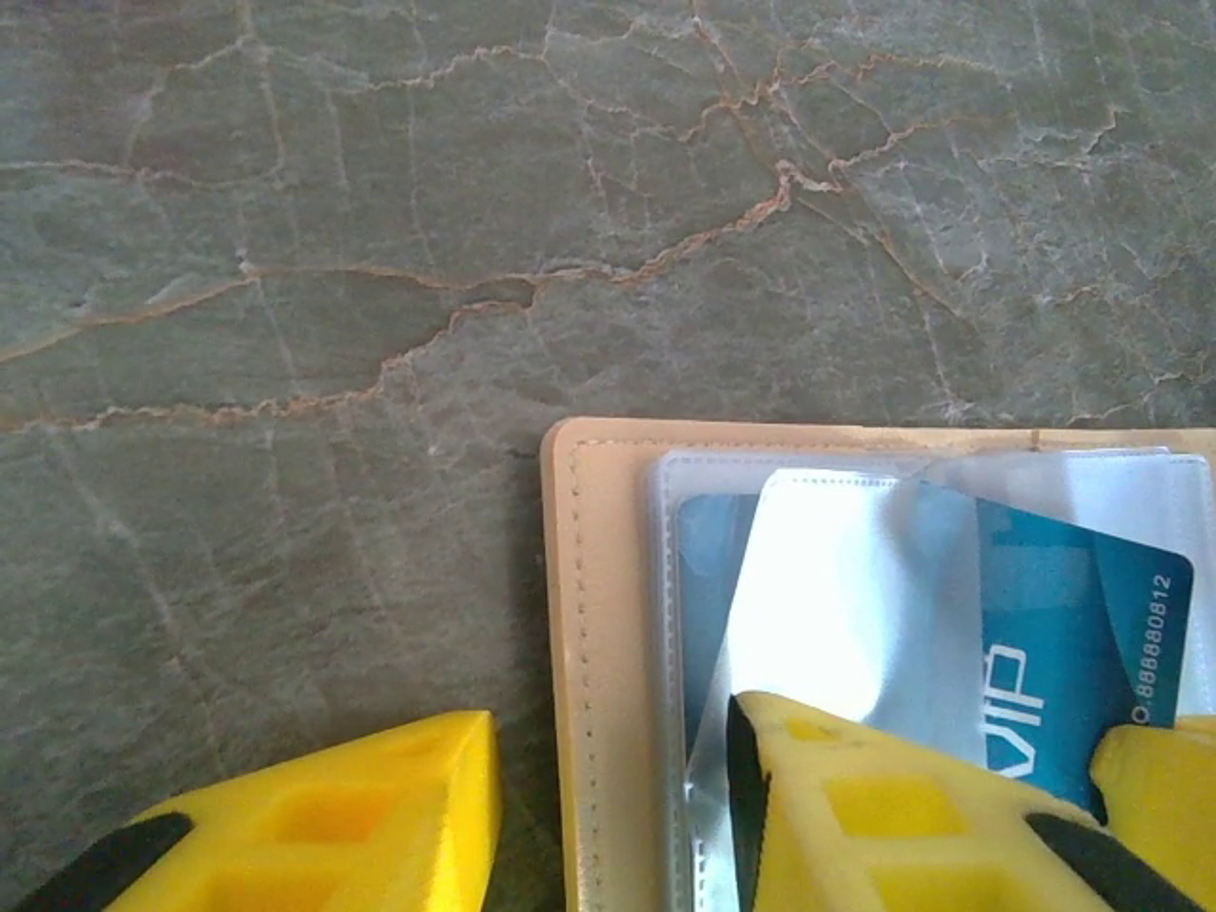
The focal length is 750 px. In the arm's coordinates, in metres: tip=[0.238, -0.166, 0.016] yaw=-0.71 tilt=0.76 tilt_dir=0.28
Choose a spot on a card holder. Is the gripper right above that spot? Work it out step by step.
Card holder: pixel (601, 627)
Spot straight below the gripper: (592, 728)
Gap right in the image ≈ 0.002 m
Gap up in the image ≈ 0.012 m
Image right, in the arm's axes = (cos(yaw), sin(yaw)) = (cos(-0.71), sin(-0.71)) = (0.758, -0.652)
Image up, in the arm's axes = (-sin(yaw), cos(yaw)) = (0.652, 0.758)
Move = gap right × image right + gap up × image up = 0.002 × (0.758, -0.652) + 0.012 × (0.652, 0.758) = (0.009, 0.008) m
Goal = tip + move = (0.238, -0.166) + (0.009, 0.008) = (0.247, -0.158) m
Distance to move = √(0.009² + 0.008²) = 0.012 m
Lined up (within 0.02 m)? 0.012 < 0.02, so yes
